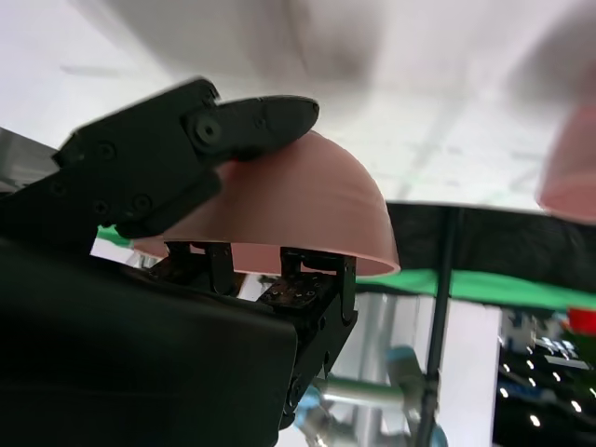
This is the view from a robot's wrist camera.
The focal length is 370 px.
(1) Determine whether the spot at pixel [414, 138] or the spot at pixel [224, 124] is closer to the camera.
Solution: That's the spot at pixel [224, 124].
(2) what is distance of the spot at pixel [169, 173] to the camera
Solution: The spot at pixel [169, 173] sits about 87 mm away.
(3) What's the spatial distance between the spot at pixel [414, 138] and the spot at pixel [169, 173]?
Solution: Estimated: 224 mm.
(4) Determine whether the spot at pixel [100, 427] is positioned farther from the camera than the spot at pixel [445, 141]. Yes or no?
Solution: No
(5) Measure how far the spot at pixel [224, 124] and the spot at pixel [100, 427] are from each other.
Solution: That's roughly 71 mm.
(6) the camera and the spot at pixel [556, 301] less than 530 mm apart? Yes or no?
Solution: No
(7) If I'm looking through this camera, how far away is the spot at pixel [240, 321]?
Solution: I'd estimate 75 mm.
